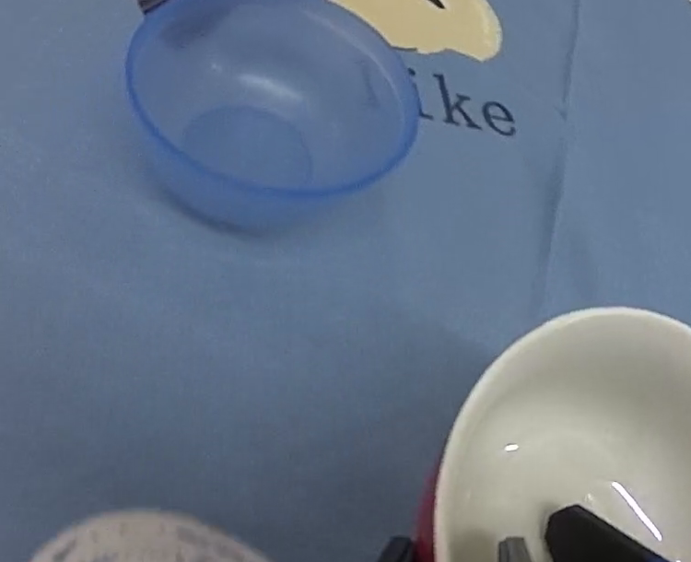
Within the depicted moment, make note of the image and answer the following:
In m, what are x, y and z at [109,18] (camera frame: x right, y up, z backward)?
(-0.106, 0.114, -0.271)

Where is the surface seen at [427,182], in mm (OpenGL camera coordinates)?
(33, 41, -284)

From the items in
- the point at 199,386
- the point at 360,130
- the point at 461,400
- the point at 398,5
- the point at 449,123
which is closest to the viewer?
the point at 199,386

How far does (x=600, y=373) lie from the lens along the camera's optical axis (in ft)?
0.539

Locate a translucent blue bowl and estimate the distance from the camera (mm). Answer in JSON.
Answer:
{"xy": [273, 96], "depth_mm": 277}

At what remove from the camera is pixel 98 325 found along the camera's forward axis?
20.7cm

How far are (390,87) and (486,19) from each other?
156 millimetres

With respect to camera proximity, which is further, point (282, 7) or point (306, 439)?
point (282, 7)

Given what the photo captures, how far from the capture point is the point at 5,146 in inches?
8.89

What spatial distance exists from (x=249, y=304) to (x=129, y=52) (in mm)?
93

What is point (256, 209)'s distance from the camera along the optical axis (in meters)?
0.216

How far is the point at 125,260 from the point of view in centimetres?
22.1

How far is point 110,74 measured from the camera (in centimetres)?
25.7

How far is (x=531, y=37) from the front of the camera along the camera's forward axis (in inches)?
14.77

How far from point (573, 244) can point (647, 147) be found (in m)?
0.114

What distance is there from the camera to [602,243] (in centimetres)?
30.5

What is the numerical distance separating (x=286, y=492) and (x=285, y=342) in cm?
5.0

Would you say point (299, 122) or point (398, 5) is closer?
point (299, 122)
